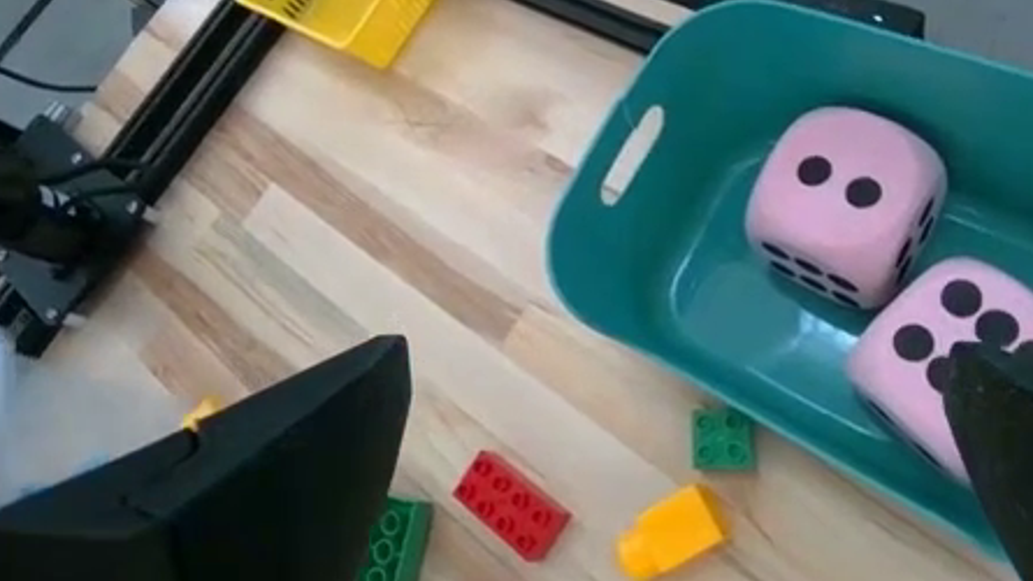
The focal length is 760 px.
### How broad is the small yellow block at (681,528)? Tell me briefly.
Close to 3.1 centimetres.

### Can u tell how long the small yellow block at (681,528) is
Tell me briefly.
Somewhere around 6.0 centimetres.

